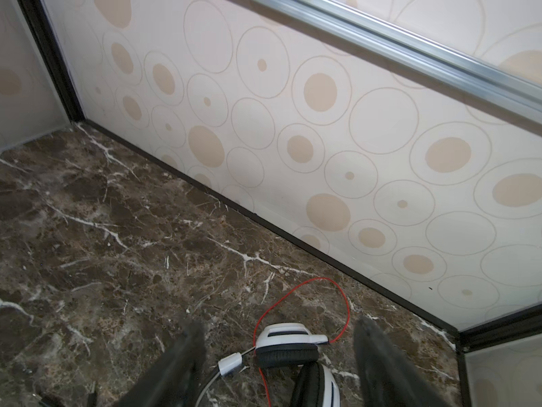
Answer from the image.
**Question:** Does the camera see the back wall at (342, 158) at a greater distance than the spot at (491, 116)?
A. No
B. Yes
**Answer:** B

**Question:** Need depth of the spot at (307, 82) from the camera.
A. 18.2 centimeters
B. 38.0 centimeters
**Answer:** B

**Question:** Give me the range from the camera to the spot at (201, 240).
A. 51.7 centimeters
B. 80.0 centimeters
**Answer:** A

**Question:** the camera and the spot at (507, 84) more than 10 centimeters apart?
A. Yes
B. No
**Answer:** A

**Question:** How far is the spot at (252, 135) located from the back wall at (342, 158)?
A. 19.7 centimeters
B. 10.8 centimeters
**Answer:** A

